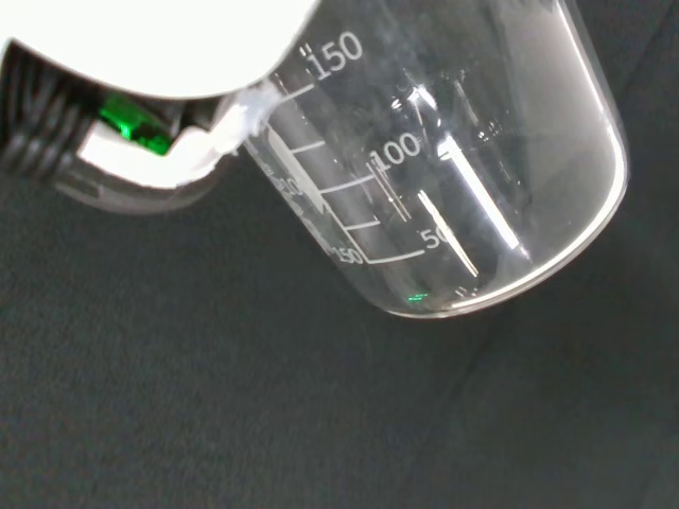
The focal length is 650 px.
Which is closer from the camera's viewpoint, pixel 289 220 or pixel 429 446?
pixel 289 220

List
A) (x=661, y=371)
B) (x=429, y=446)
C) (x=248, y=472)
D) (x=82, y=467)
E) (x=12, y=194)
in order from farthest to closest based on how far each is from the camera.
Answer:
(x=661, y=371)
(x=429, y=446)
(x=248, y=472)
(x=82, y=467)
(x=12, y=194)

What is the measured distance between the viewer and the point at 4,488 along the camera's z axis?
25.7 centimetres

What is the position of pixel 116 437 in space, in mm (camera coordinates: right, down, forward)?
(-95, 77, 276)

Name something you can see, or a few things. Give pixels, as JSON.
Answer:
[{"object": "tipped beaker", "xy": [446, 170]}]

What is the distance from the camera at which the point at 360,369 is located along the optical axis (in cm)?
33.1

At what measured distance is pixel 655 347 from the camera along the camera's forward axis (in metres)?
0.445

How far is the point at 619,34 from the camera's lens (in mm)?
357

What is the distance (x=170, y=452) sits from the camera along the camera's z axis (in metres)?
0.289

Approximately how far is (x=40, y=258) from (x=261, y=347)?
102 mm

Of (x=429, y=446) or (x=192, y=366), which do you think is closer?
(x=192, y=366)

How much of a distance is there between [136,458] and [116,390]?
34 mm

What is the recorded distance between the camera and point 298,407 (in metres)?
0.318

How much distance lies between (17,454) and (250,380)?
9.8 cm

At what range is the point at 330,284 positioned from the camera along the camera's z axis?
310 millimetres

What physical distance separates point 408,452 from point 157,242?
0.610ft

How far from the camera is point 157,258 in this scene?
0.266 metres

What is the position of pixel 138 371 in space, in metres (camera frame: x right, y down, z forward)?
(-0.086, 0.049, 0.274)
